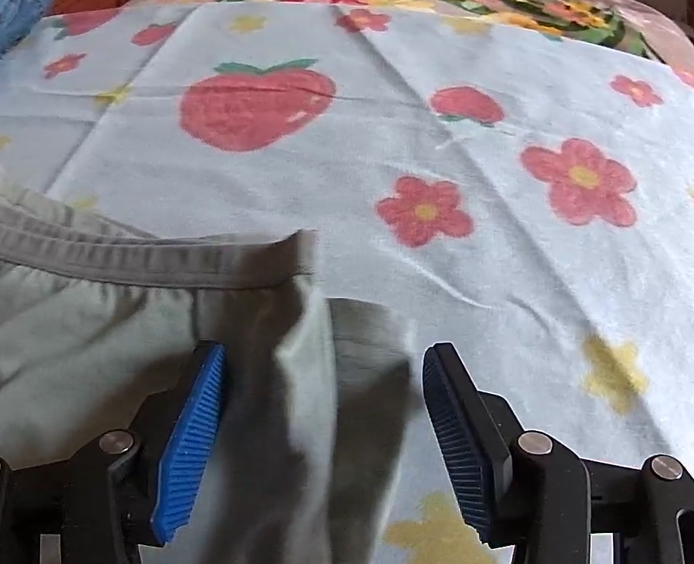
> Figure out whether the point at (538, 249) or the point at (593, 159) is nearer the camera.
the point at (538, 249)
> How far is the point at (51, 221) from the point at (538, 249)?
0.200 meters
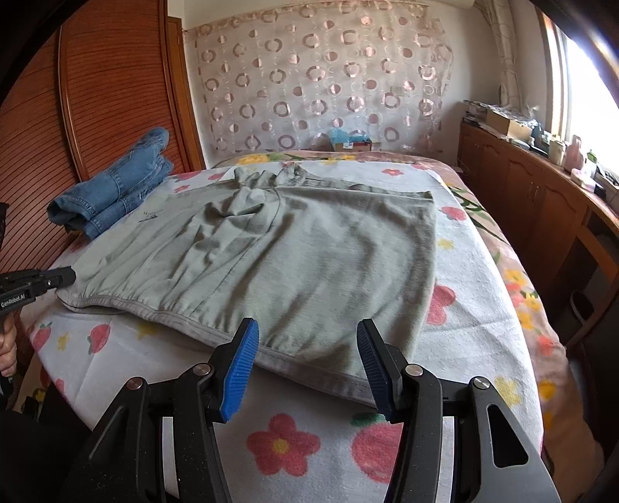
> Figure out whether the point at (423, 342) or the point at (432, 408) is nearer the camera.
the point at (432, 408)
> How far is the point at (293, 57) from the point at (432, 408)?
2.414 meters
